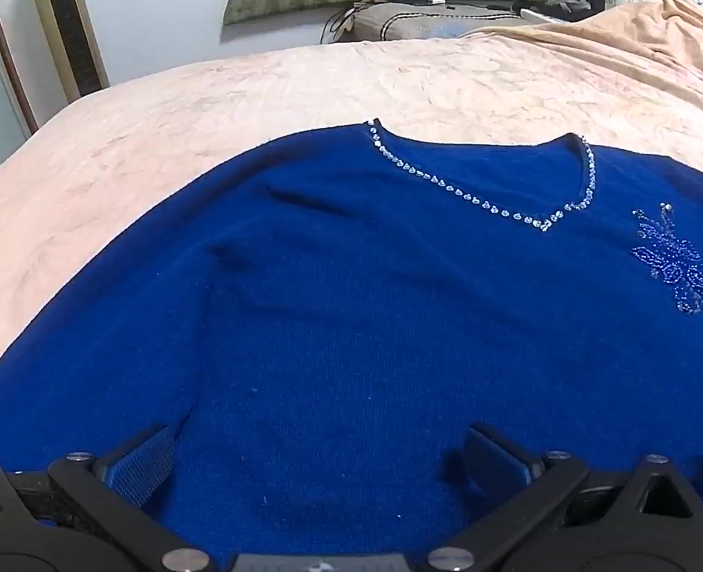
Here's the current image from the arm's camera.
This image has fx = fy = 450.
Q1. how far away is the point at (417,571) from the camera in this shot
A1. 5.7 cm

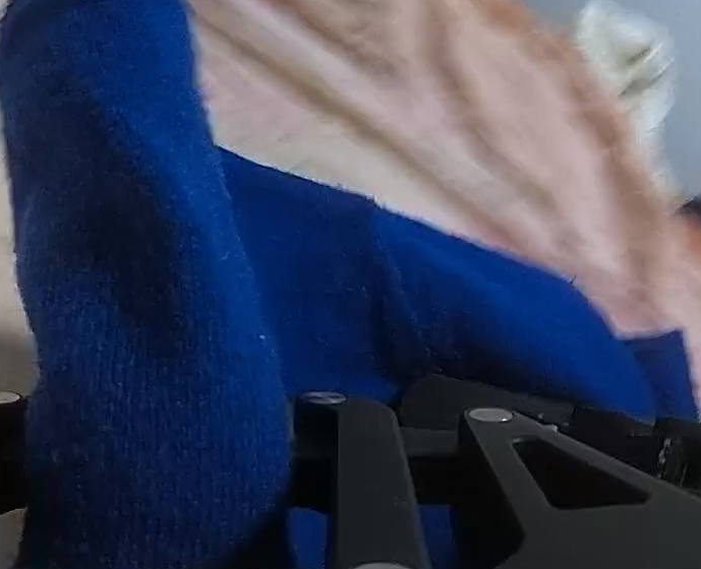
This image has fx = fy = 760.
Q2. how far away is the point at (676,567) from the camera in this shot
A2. 6.9 cm

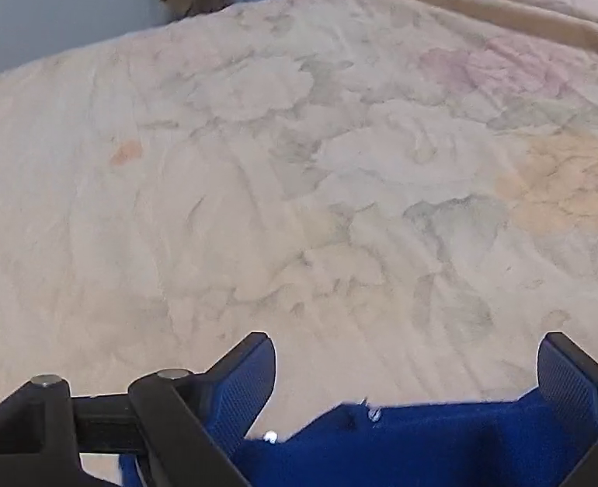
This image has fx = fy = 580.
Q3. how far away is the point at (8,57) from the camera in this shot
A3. 121.2 cm

